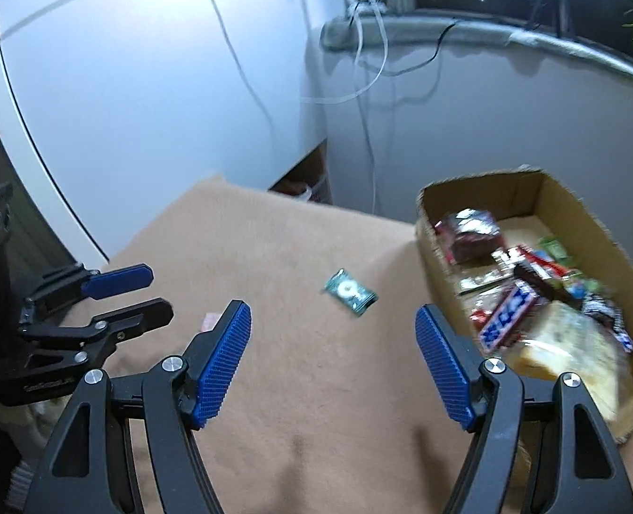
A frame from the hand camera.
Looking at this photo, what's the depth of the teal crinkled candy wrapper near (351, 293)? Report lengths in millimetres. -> The camera is 257 millimetres from the teal crinkled candy wrapper near (351, 293).
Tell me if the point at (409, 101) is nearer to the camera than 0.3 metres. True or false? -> False.
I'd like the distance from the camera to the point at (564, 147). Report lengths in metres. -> Around 0.404 metres.
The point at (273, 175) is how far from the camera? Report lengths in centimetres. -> 64.4 centimetres.
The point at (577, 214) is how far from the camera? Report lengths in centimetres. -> Roughly 19.7 centimetres.
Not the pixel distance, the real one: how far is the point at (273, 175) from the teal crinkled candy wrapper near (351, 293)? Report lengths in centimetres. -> Roughly 46.4 centimetres.
